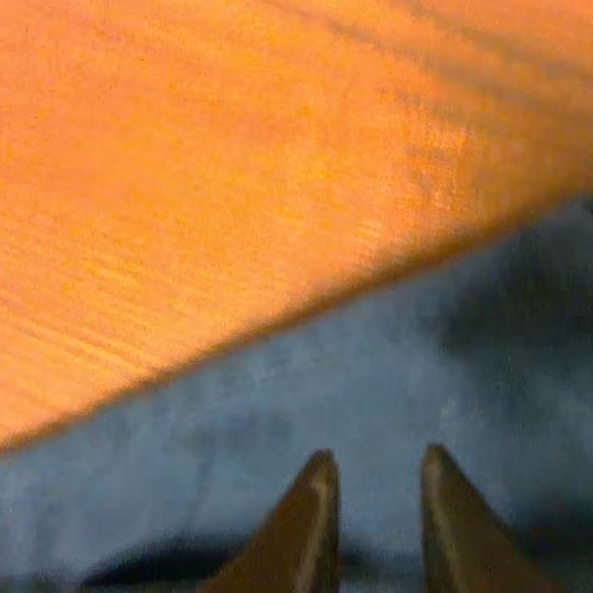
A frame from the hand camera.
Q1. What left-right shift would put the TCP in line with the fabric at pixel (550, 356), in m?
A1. 0.050 m to the right.

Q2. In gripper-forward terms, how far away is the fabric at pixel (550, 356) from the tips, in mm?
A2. Approx. 62 mm.

